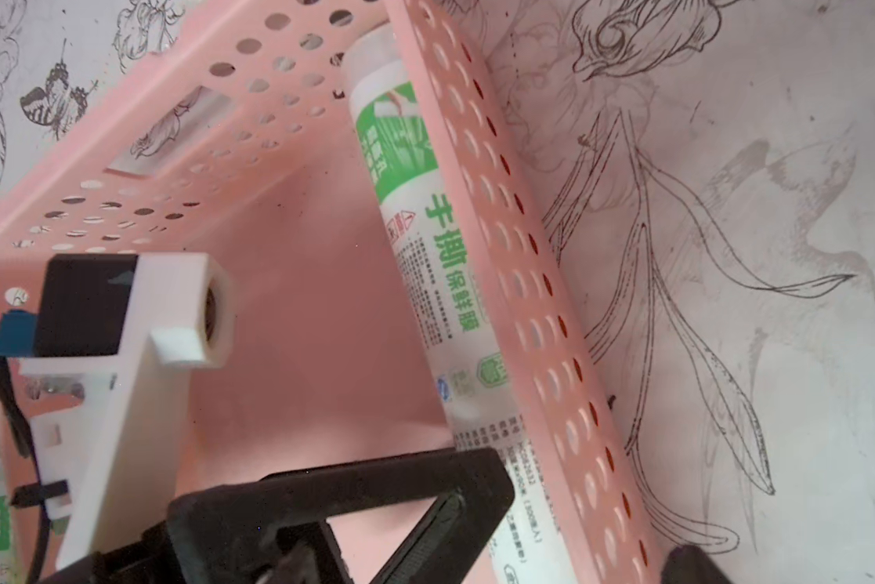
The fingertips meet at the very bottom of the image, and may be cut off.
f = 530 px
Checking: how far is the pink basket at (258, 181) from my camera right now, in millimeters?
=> Roughly 265 mm
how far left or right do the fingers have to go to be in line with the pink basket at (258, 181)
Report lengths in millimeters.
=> 120 mm left
